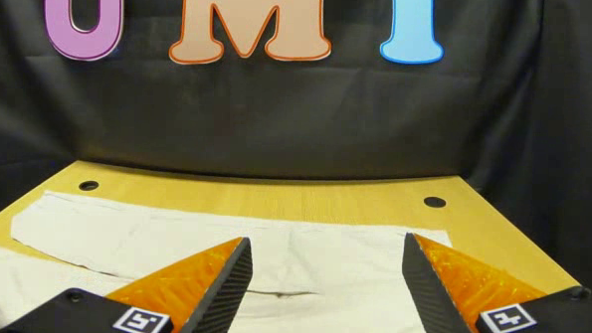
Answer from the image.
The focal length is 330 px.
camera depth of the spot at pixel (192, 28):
57.1 cm
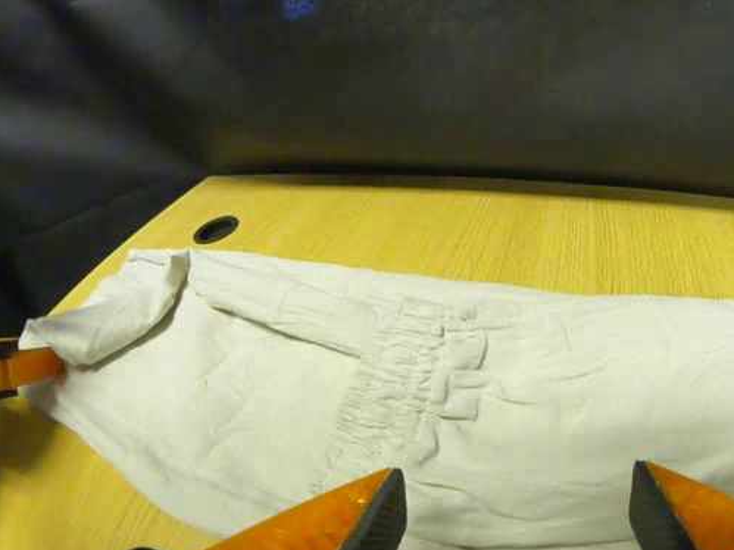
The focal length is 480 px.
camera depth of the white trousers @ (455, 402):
26.3 cm
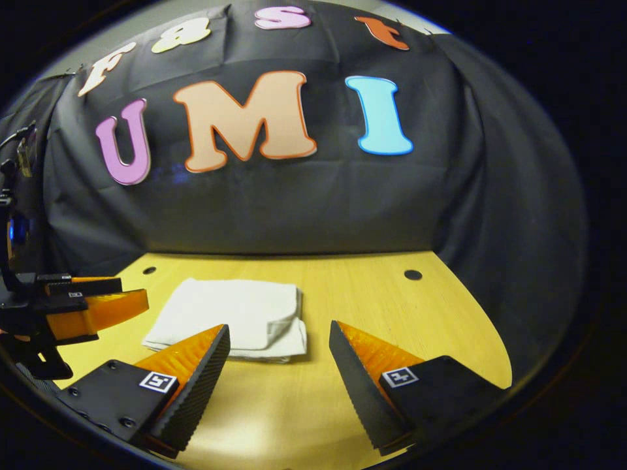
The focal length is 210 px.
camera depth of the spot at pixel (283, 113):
44.0 cm
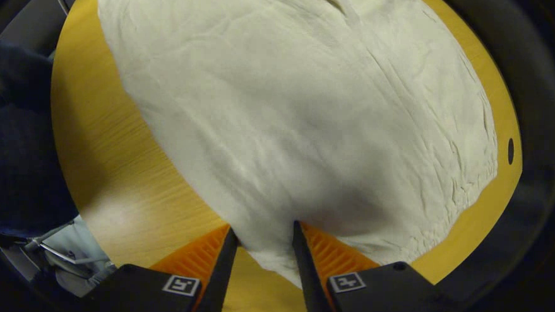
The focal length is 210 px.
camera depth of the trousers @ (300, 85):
13.9 cm
